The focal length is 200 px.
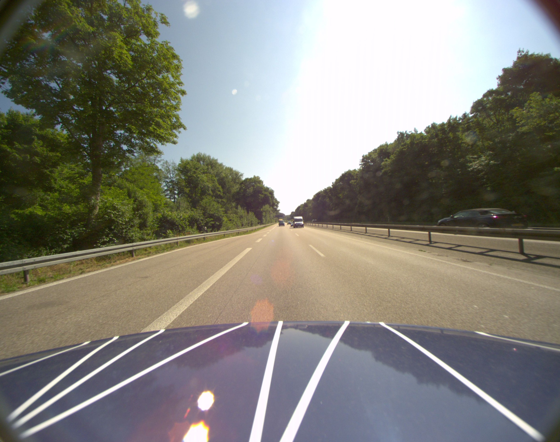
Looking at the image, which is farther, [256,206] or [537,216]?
[256,206]

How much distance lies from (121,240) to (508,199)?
108 ft

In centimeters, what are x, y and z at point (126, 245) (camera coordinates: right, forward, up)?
(-878, 1118, -124)

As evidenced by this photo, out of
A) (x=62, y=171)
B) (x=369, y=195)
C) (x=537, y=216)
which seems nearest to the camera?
(x=537, y=216)

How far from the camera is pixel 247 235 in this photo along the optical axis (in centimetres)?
2512

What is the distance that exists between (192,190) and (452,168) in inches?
2266

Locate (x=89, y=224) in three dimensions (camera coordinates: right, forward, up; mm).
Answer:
(-8946, 9181, -48)

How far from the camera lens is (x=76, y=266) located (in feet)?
26.2

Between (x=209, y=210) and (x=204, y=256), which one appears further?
(x=209, y=210)

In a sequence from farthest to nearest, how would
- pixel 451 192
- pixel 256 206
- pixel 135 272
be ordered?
pixel 256 206
pixel 451 192
pixel 135 272

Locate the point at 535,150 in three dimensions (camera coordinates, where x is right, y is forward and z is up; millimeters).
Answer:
(25334, 19621, 7256)

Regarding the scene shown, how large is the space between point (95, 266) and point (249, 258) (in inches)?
253

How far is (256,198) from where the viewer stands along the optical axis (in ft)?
196

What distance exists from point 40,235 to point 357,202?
65.0 metres

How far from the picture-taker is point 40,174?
16.2m

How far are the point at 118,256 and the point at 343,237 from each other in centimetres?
1527

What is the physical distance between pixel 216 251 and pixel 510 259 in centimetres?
1268

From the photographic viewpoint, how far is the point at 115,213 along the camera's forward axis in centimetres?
990

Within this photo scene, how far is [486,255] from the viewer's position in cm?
743

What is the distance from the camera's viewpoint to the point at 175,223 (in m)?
17.4

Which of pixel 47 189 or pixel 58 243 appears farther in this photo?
pixel 47 189

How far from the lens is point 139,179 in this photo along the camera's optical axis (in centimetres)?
3235

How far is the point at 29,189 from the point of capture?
17.1m
